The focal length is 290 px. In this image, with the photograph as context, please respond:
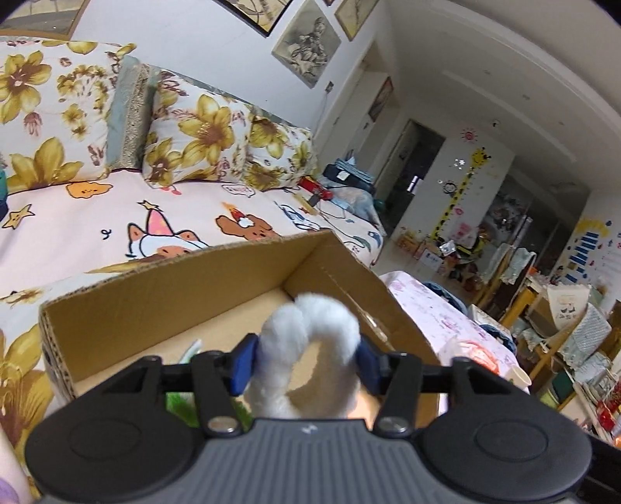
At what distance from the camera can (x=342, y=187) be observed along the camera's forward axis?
6.223 ft

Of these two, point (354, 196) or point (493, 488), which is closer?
point (493, 488)

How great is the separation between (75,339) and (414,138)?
5.10m

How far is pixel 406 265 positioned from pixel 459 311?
8.283 ft

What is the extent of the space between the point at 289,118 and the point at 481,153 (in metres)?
3.19

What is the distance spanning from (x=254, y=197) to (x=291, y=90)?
33.80 inches

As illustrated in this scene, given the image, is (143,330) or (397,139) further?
(397,139)

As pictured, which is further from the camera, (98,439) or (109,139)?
(109,139)

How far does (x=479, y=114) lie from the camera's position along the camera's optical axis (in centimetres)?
284.2

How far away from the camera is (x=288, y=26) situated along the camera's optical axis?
1.09 meters

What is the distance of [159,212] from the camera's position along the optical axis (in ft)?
2.18

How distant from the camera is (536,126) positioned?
6.917ft

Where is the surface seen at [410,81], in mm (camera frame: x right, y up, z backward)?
(1368, 2558, -3094)

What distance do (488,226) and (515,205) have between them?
65.7 centimetres

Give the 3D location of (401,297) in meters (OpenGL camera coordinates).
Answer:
(0.247, -0.068, -0.750)

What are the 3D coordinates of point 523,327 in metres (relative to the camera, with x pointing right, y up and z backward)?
(1.686, -0.430, -1.793)

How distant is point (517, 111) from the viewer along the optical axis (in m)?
2.15

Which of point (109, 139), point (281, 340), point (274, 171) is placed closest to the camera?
point (281, 340)

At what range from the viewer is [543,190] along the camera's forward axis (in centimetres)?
345.7

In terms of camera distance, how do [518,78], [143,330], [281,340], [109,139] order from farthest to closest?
[518,78] → [109,139] → [143,330] → [281,340]

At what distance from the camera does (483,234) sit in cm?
372.4

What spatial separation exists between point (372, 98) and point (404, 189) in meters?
2.36

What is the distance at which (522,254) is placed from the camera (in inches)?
73.73
